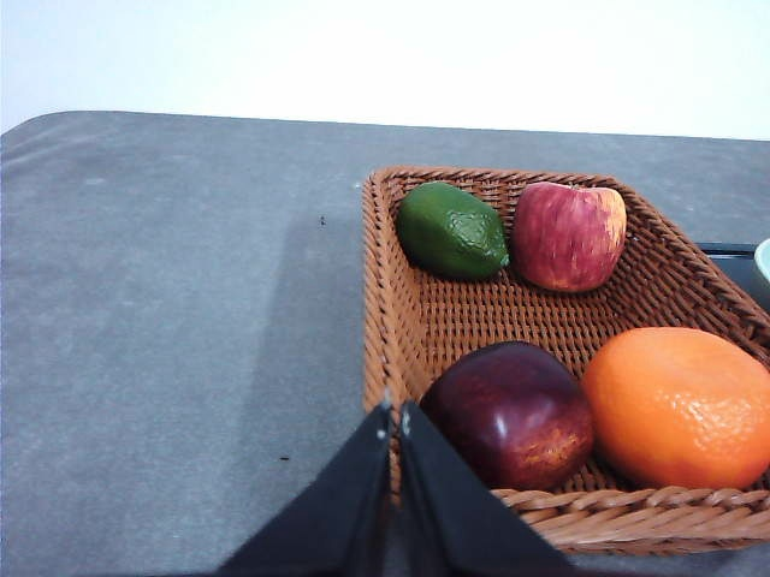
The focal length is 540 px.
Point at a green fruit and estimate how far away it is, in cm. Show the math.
Location: (450, 231)
Endpoints: (399, 209), (508, 259)
Span in pixels = √((508 - 399)² + (259 - 209)²) = 120 px
Physical span ≈ 7.9 cm
Distance from the camera = focal length · physical span / span in pixels = 540 · 7.9 / 120 = 35.5 cm
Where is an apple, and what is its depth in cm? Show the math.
Location: (568, 239)
Endpoints: (513, 233), (623, 243)
Span in pixels = √((623 - 513)² + (243 - 233)²) = 110 px
Physical span ≈ 6.7 cm
Distance from the camera = focal length · physical span / span in pixels = 540 · 6.7 / 110 = 32.9 cm
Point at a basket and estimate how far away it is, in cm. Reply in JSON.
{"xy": [426, 319], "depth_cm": 33.5}
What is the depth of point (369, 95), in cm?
68.3
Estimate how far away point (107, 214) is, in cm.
44.7
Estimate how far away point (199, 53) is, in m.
0.642
